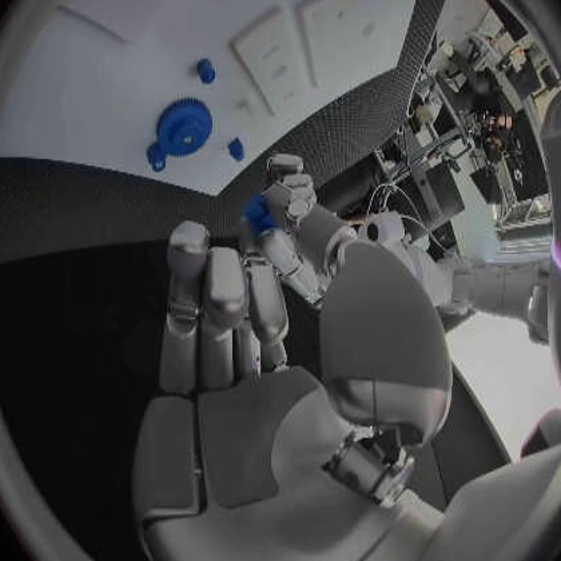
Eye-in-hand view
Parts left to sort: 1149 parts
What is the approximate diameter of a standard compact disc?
About 12 centimetres
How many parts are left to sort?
1149 parts
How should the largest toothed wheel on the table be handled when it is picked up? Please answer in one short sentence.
Grip it gently by opposite sides of its rim, taking care not to damage the teeth.
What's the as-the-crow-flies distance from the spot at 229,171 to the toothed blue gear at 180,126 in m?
0.145
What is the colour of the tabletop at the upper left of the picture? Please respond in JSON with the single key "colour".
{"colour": "white"}
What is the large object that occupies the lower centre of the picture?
A grey robotic hand
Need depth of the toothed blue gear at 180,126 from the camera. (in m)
0.135
